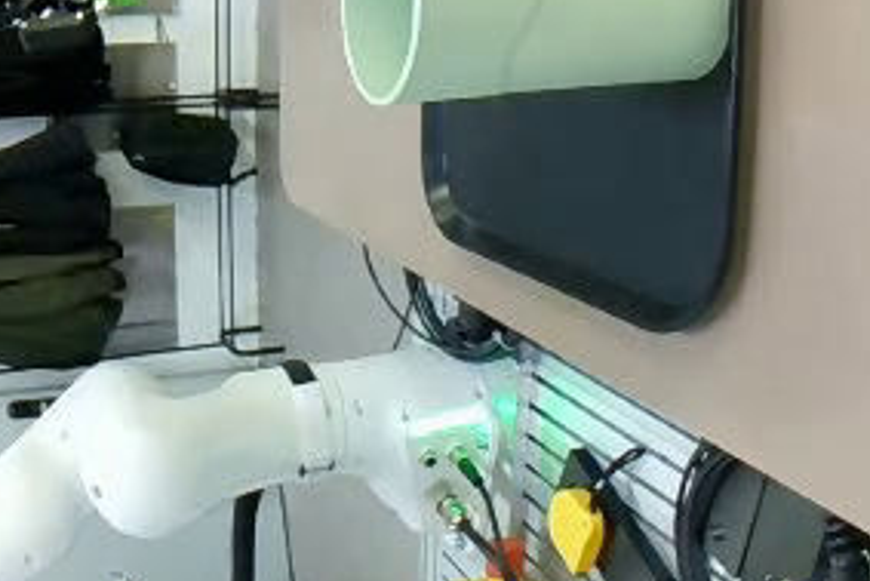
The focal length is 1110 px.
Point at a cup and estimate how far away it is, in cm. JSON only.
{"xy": [468, 1], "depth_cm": 41.1}
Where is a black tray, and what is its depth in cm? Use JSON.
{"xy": [597, 192], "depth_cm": 59.3}
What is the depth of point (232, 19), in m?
4.22
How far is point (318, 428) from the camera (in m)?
1.00
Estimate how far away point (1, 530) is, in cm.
92.7
